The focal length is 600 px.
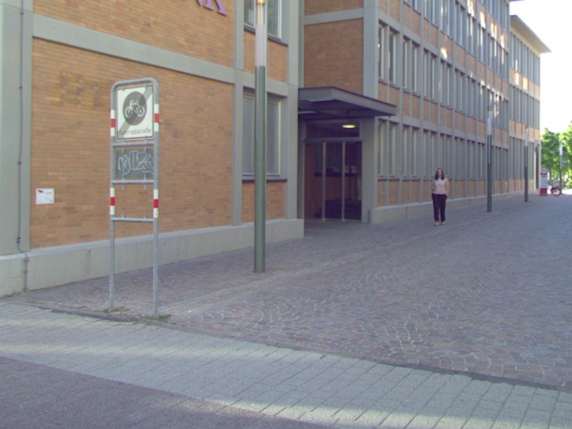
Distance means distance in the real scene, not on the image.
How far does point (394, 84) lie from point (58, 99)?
48.1 feet

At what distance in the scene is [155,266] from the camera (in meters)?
10.3

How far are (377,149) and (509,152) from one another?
24350 mm

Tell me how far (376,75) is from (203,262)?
1039 centimetres

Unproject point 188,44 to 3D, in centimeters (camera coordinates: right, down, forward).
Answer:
(-183, -309, 1113)

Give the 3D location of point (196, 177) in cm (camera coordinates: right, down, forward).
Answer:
(-171, -70, 1152)

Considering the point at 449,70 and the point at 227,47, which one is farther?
the point at 449,70

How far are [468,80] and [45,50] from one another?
25860 millimetres

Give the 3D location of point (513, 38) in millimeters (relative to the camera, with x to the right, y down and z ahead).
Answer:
(17706, -13283, 45242)

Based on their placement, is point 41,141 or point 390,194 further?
point 390,194

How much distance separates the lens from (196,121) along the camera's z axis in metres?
11.5

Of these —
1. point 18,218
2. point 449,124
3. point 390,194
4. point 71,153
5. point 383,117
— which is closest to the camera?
point 18,218

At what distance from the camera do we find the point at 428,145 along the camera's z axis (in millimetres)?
24465

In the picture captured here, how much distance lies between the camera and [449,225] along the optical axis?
64.3 ft

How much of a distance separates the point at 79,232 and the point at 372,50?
12.6 meters

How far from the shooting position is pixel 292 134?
14.6 meters

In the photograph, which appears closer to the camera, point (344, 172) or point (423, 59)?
point (344, 172)

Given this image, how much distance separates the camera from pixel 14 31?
792 cm

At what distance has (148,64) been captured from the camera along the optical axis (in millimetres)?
10163

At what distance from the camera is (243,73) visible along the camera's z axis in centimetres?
1271

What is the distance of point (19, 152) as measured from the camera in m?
8.12

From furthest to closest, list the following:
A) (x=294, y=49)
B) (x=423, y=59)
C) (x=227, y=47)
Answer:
(x=423, y=59) > (x=294, y=49) > (x=227, y=47)

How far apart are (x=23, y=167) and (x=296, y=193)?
7.66m
